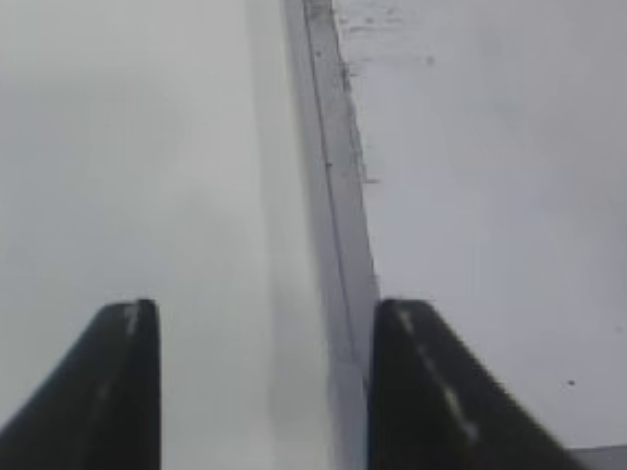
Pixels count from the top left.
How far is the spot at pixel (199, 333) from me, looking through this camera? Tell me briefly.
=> It's about 34.3 cm away.
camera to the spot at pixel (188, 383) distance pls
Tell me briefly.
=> It's about 33.4 cm away.
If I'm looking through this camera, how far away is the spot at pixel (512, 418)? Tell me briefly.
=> Depth: 9.6 cm.
